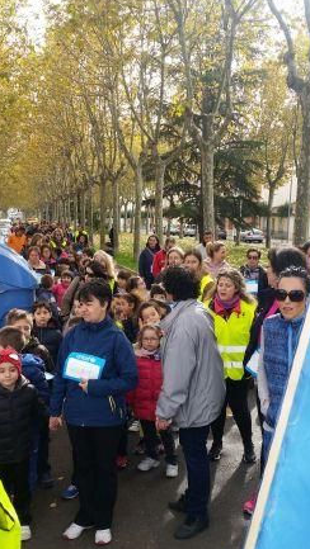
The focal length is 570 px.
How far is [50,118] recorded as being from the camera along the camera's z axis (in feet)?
103

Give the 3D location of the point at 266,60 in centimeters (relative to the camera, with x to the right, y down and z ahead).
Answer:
(505, -973, 2674)

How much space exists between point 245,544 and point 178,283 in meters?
2.16

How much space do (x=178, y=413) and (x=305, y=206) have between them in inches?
299

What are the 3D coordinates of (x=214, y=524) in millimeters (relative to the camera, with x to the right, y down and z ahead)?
(444, 1875, 4170)

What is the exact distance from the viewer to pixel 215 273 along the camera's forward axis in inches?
310

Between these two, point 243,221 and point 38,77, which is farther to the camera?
point 243,221

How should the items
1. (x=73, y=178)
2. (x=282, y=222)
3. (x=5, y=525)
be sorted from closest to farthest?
(x=5, y=525) → (x=73, y=178) → (x=282, y=222)

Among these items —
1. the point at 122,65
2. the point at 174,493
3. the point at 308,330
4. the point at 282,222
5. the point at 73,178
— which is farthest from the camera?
the point at 282,222

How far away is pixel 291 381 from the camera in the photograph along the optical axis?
6.96ft

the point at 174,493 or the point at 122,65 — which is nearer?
the point at 174,493

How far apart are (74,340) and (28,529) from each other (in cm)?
142

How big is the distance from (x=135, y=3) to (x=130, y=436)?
10.7 m

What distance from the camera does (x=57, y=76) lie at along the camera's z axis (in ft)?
72.4

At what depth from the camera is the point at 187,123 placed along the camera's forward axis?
44.8 feet

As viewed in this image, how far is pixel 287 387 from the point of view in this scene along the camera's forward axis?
6.98ft

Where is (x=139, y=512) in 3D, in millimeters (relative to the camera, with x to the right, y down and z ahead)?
(-123, 1860, 4336)

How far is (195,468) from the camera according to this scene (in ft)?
13.2

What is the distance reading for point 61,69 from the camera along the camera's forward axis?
21.4 meters

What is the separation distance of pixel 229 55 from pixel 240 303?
24.9 ft

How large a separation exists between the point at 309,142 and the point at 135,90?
9584mm

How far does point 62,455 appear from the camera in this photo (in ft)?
18.3

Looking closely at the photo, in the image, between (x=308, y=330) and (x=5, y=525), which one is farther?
(x=308, y=330)
